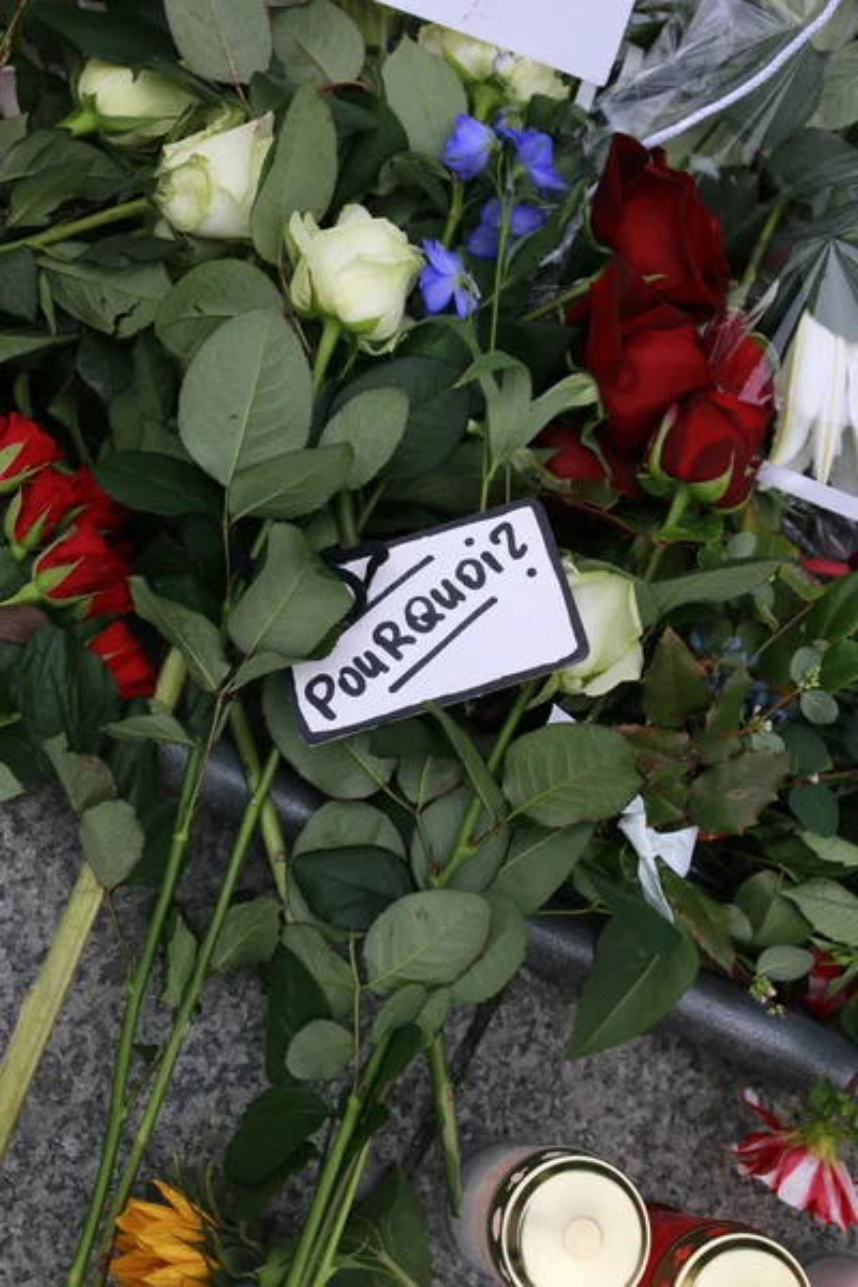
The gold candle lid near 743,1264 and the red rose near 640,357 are 37 cm apart.
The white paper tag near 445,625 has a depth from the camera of 80 cm.
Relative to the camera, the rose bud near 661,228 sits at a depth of 82 cm.
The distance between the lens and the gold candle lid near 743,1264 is 85 cm.
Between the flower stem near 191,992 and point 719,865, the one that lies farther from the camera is point 719,865.
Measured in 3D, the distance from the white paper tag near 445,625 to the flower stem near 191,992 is 17 cm.
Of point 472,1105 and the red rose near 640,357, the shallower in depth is the red rose near 640,357.
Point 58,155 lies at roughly 84 cm from the camera.
